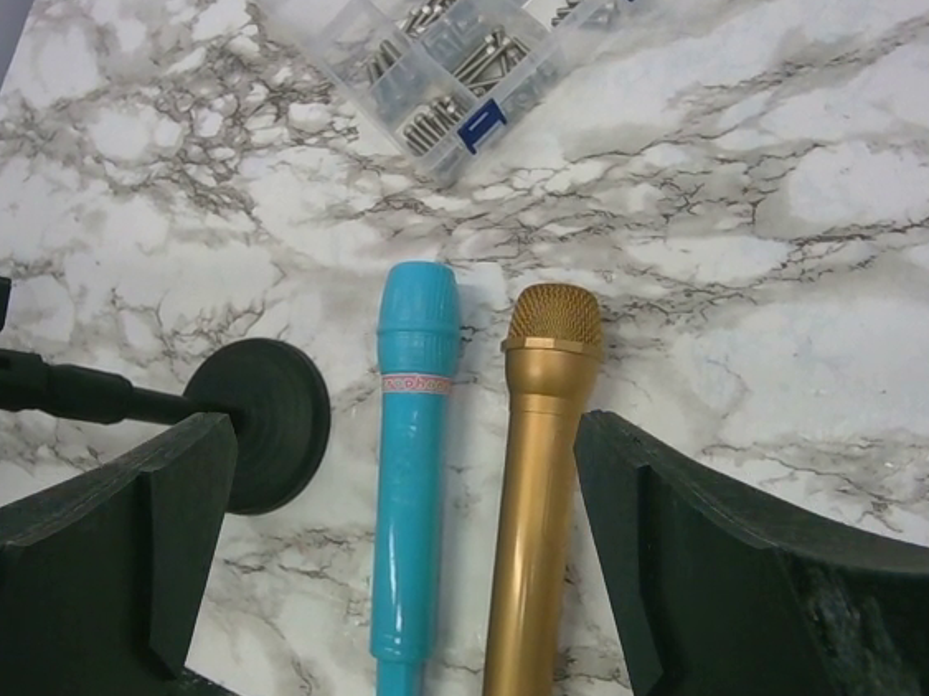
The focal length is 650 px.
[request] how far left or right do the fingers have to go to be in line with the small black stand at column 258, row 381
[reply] Left: 0.097 m.
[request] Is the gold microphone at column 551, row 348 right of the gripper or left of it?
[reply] Right.
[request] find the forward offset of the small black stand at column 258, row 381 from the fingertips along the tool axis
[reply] 0.156 m.
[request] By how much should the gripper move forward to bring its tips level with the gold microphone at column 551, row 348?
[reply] 0.108 m.
